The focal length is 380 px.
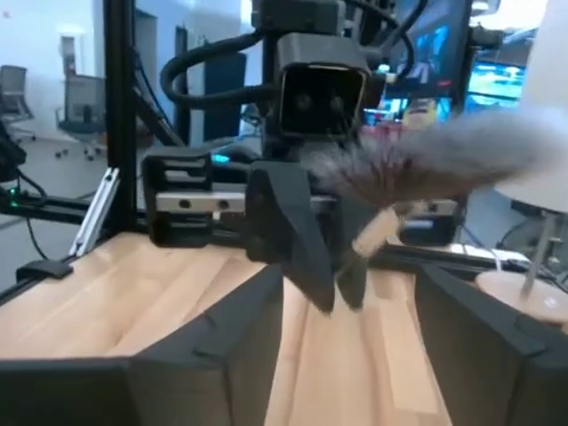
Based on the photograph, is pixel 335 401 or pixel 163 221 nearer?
pixel 163 221

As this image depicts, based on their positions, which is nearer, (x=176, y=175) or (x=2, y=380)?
(x=2, y=380)

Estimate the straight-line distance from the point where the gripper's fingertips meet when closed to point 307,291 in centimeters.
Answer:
5.7

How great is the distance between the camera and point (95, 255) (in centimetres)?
57.6

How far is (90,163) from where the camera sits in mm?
4007

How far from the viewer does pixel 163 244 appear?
219 mm

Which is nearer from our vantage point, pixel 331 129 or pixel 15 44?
pixel 331 129

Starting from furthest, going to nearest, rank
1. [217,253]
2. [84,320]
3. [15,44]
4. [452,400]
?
[15,44] > [217,253] > [84,320] > [452,400]

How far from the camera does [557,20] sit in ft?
1.333

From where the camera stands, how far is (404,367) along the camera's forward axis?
0.394 m

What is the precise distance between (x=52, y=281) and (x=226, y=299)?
50.2cm

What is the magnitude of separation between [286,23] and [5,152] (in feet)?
2.113

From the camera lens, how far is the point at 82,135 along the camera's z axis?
4.224 metres

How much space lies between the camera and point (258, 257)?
8.51 inches

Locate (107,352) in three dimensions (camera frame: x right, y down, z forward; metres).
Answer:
(-0.170, 0.134, 0.382)

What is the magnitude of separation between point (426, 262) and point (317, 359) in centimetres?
32.4

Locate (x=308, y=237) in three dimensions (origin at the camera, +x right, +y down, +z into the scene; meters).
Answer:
(0.011, 0.011, 0.168)

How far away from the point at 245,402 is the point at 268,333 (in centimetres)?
1.7

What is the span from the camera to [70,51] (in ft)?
13.869

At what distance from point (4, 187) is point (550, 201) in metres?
0.848

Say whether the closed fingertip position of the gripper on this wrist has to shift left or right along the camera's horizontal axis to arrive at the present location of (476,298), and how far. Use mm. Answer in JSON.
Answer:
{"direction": "right", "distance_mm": 21}

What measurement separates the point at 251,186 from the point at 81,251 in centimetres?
46.7

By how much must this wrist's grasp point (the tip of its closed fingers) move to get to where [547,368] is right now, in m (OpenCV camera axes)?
(0.019, 0.004, -0.055)

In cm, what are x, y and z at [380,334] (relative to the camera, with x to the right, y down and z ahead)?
(11.6, 14.5, 44.9)

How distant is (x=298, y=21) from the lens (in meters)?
0.240

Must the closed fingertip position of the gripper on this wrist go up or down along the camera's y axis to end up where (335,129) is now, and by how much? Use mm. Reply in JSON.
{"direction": "up", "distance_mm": 68}

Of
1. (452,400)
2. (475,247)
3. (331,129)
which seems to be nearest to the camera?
(452,400)
